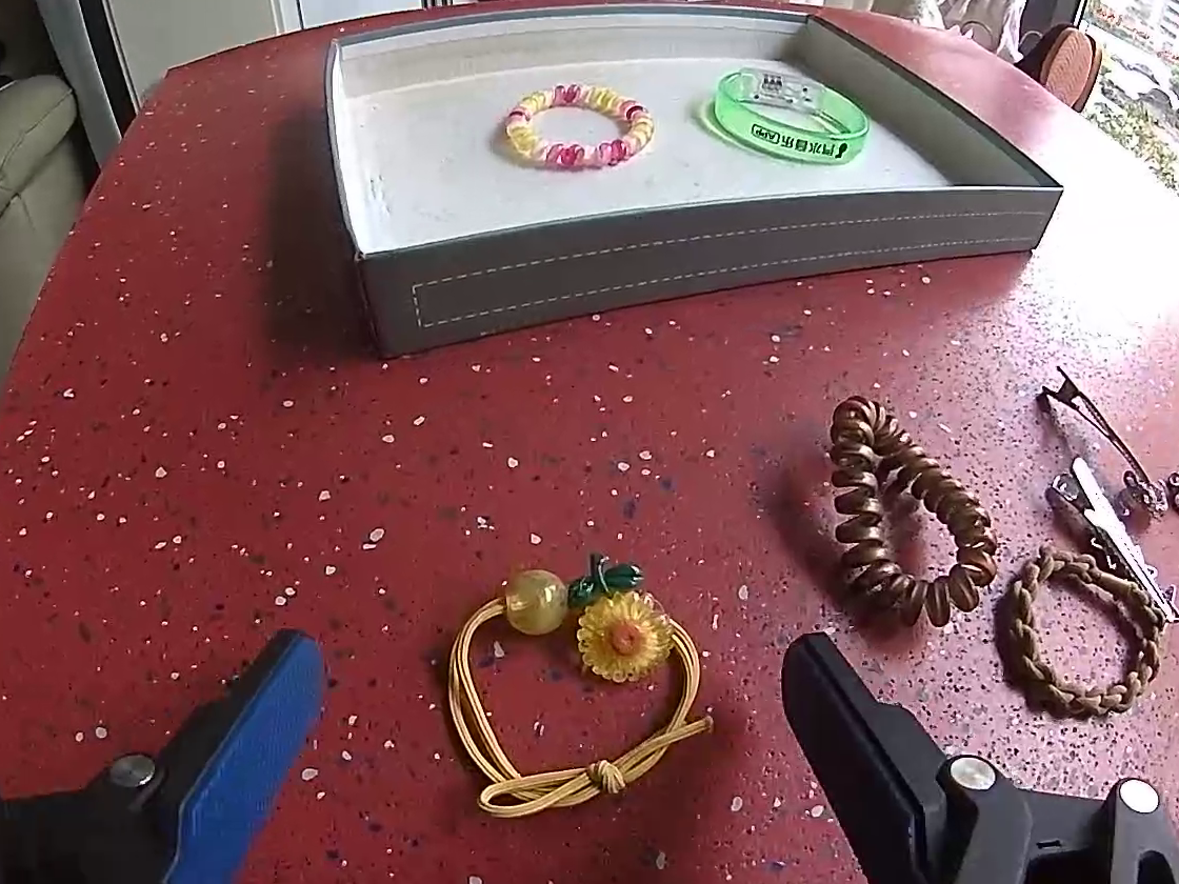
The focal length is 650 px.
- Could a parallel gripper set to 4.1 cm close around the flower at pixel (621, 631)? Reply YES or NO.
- YES
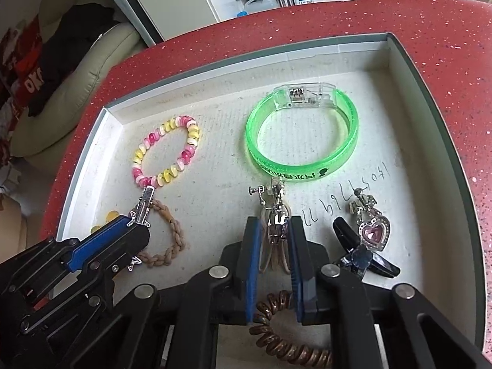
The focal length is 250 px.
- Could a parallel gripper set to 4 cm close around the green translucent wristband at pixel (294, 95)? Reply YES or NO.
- NO
